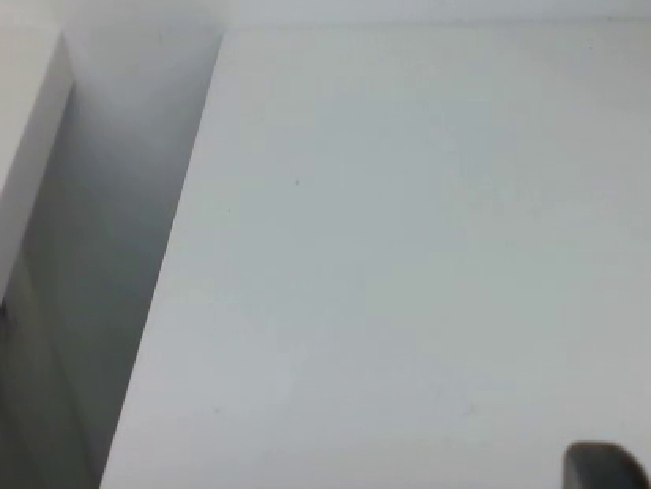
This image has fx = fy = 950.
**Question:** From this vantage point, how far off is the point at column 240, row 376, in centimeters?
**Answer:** Close to 34.7 cm.

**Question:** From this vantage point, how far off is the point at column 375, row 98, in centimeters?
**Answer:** Close to 51.4 cm.

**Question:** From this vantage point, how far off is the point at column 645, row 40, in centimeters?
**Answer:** Close to 56.1 cm.

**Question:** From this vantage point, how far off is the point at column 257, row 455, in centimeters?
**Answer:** Close to 31.6 cm.

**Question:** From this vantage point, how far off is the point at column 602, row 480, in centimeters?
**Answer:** Close to 9.7 cm.

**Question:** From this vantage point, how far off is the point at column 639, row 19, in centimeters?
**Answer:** Close to 58.1 cm.

